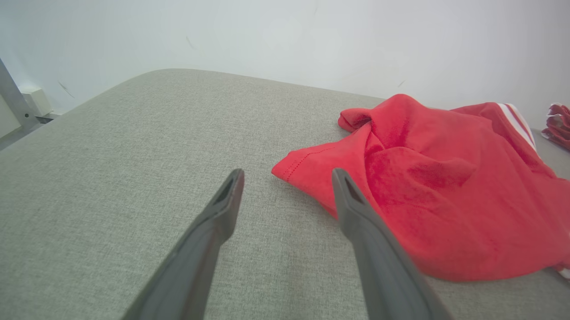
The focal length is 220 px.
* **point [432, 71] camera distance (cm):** 55.3
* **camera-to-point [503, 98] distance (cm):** 57.5
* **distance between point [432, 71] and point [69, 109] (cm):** 111.2
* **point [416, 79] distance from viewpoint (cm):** 56.7
